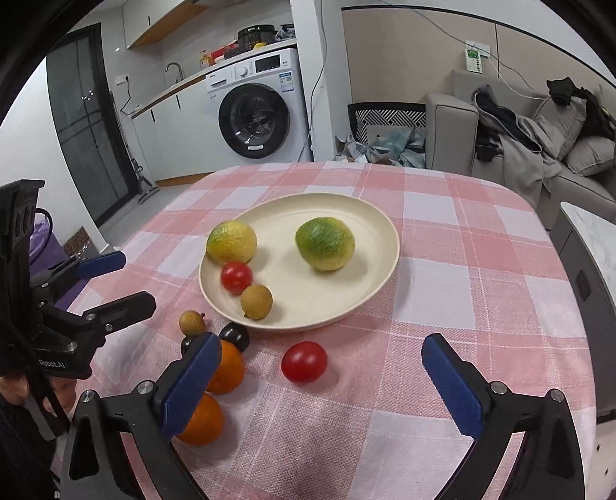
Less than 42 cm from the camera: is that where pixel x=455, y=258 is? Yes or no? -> yes
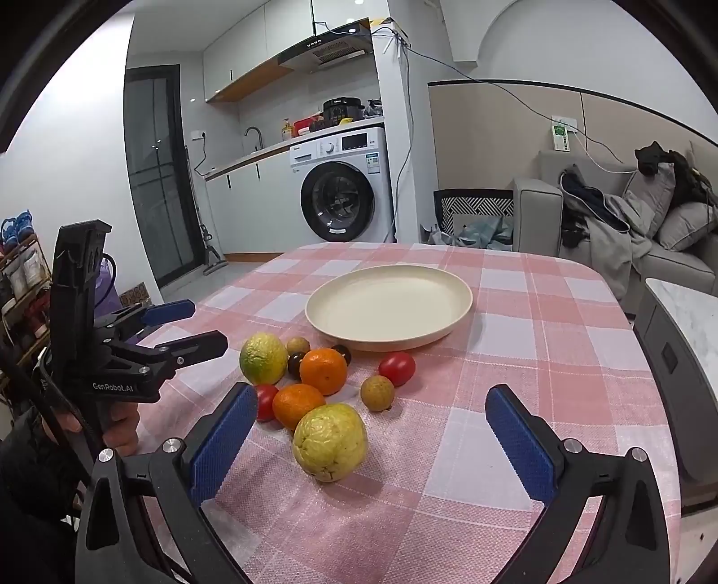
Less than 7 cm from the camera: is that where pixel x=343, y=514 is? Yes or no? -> no
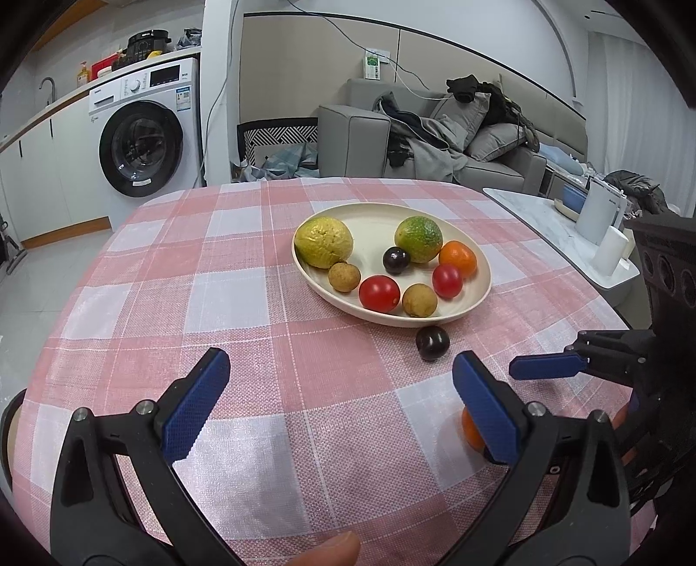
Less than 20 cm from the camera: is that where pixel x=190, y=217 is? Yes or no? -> no
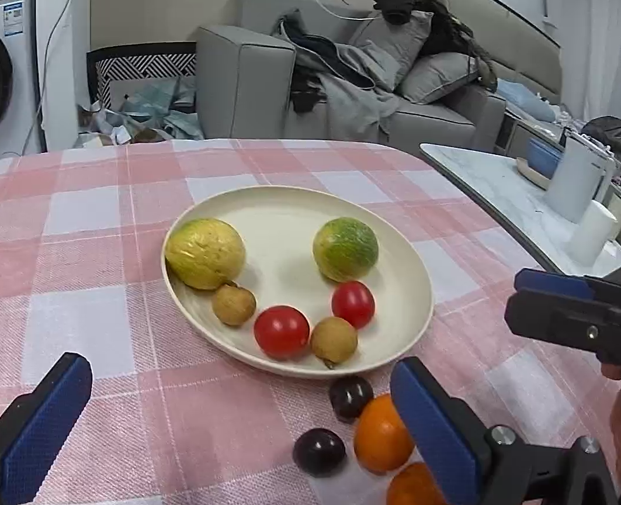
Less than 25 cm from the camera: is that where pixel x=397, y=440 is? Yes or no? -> yes
